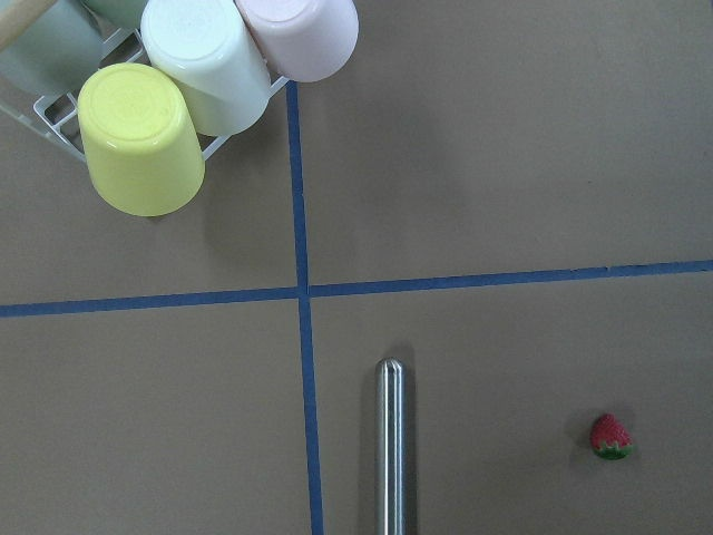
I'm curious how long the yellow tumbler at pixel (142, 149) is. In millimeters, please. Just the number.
98
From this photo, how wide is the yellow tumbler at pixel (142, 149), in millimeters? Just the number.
63
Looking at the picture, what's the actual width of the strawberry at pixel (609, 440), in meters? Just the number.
0.031
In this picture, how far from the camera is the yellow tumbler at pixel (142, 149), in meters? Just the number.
0.291
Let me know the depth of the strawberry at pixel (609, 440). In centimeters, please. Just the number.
41.3
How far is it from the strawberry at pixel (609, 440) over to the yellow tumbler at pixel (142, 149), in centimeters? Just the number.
40.1
